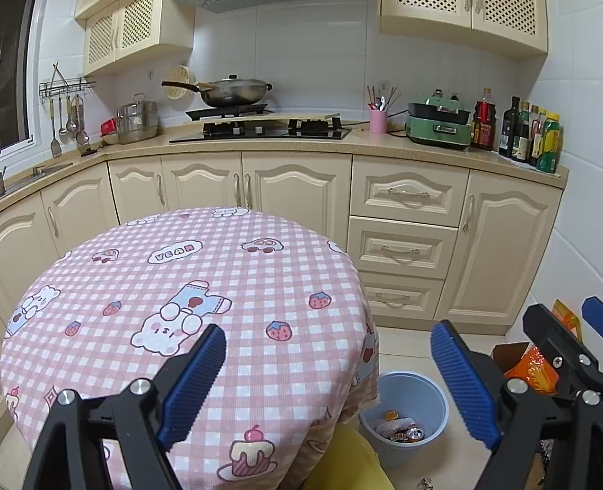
(1) At which pixel can you see a cardboard box, and how far away, in inches?
Solution: (509, 353), 33.5 inches
(2) Does the photo show an orange bag?
Solution: Yes
(3) How do the surface at (214, 311) and the surface at (558, 194) compare, which is closer to the camera?
Solution: surface at (214, 311)
(4) The pale blue bin closer than 47 inches to the lens?
Solution: Yes
(5) Find a round tabletop. Give the pixel, then the depth in inches.
Solution: (277, 263), 16.6 inches
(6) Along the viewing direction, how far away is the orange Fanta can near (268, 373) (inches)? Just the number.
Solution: Not in view
(7) I'm wondering how far the surface at (311, 482) is from the surface at (315, 286). Report lengths in inches. Just the number.
Solution: 11.1
